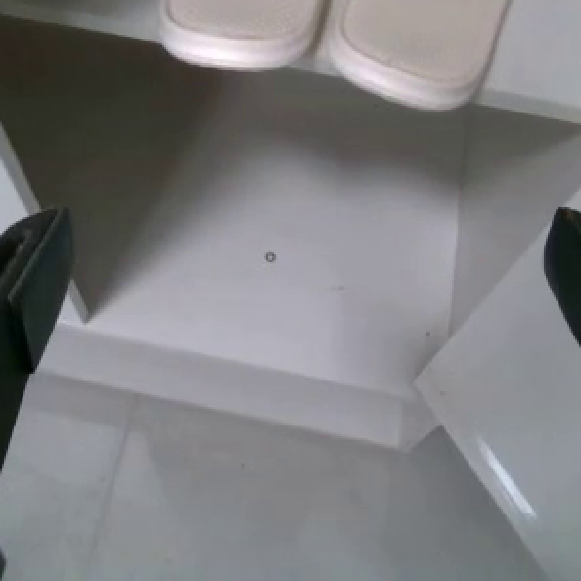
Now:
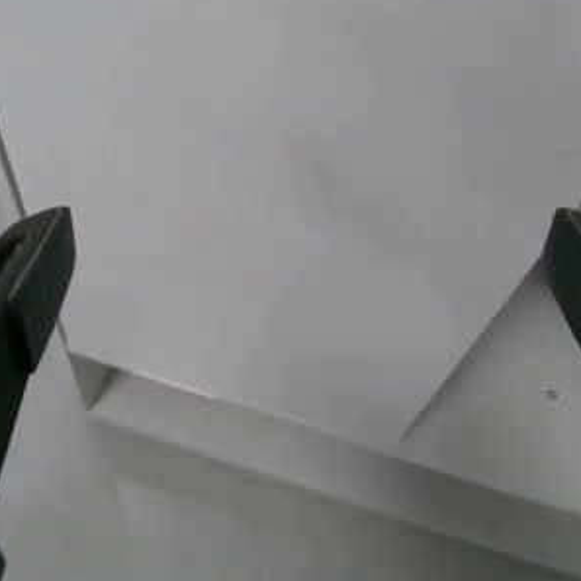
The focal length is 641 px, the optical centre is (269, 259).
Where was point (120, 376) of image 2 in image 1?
out of view
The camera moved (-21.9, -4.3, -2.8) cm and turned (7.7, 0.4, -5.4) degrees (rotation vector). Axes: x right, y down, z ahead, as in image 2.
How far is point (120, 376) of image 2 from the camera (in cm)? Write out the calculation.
Match in image 1: out of view, so can't triangulate
Estimated depth ≈ 59.3 cm
